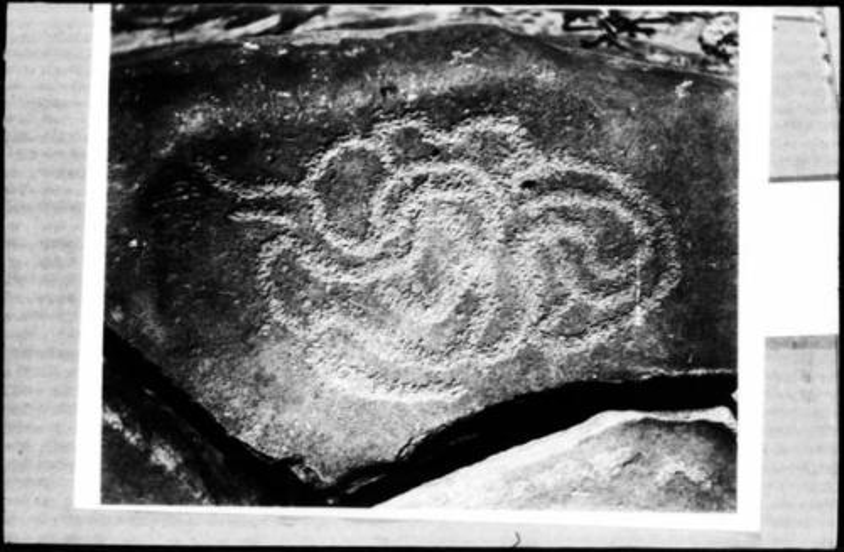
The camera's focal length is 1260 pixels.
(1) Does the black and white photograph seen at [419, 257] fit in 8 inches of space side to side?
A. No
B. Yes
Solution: B
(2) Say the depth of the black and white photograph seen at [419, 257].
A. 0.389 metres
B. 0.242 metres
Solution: B
